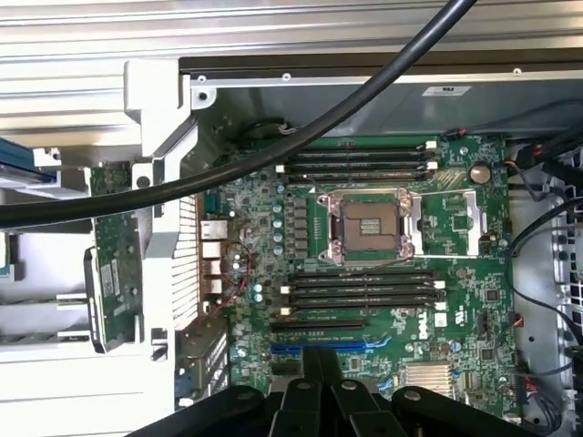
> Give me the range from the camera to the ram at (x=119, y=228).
32.3 cm
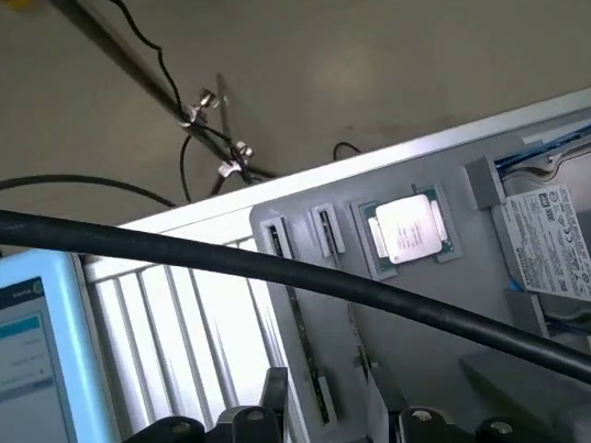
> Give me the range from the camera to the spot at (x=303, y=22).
121.0 cm
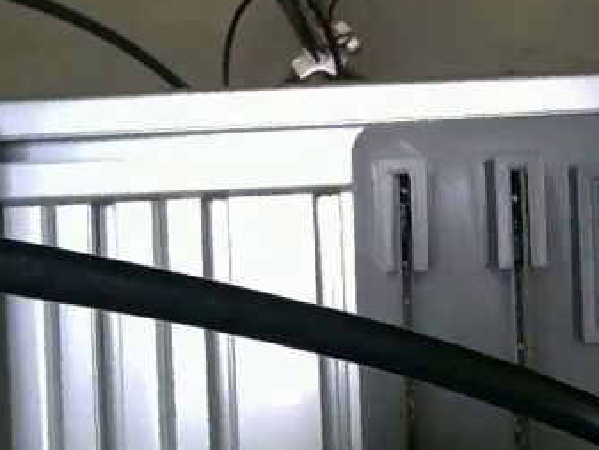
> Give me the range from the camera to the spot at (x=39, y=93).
116.2 cm
